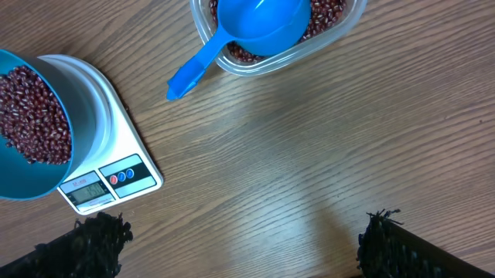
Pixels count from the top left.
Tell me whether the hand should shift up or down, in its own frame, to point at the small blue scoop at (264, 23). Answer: up
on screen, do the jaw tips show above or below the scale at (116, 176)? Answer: below
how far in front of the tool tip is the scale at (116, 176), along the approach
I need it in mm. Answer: 228 mm
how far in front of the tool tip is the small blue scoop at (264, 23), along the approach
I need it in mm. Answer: 187 mm
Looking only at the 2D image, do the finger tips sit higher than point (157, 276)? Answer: yes
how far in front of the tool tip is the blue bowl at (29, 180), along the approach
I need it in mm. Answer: 181 mm
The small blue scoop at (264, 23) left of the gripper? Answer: no
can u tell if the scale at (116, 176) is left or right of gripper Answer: left
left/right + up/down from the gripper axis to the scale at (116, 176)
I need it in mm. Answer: left: 186 mm, down: 127 mm
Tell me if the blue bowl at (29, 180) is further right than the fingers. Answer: no
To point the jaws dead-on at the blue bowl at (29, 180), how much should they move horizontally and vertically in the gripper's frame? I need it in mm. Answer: left: 265 mm, down: 102 mm
